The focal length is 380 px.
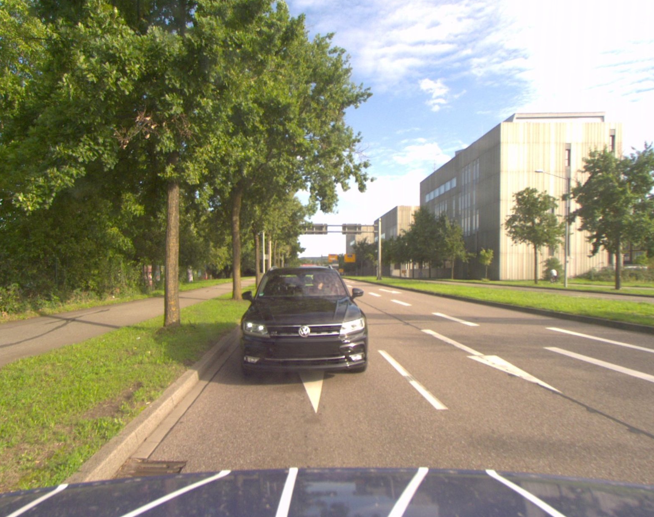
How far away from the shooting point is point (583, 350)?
7854mm

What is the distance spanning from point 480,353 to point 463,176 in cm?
7162

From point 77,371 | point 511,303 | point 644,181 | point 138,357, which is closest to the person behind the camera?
point 77,371

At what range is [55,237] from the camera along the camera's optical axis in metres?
11.6

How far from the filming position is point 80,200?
946 cm

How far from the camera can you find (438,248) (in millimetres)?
64017

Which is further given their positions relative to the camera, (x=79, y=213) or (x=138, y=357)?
(x=79, y=213)

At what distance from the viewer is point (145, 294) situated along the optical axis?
19.6 m

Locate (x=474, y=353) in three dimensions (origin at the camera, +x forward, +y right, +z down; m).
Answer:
(7.75, 2.83, 1.87)

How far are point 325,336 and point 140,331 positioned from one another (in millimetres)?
6584

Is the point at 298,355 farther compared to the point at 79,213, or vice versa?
the point at 79,213

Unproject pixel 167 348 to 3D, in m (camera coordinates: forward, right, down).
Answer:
(7.18, -3.16, 1.77)

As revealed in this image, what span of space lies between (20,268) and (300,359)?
34.5 feet

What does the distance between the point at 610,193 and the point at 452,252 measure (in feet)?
99.1

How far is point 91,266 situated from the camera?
13874 mm

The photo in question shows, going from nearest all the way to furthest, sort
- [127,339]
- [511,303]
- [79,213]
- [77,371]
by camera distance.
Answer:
[77,371] < [127,339] < [79,213] < [511,303]

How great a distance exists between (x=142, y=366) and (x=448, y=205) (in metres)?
80.1

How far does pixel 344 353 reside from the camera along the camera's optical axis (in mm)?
4920

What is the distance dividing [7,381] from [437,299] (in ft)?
59.7

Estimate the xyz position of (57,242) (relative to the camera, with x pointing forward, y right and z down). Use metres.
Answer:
(12.42, -9.28, -0.54)

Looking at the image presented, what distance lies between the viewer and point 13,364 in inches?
238

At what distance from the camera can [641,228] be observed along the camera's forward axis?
86.8 feet

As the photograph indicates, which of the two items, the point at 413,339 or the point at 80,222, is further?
the point at 80,222
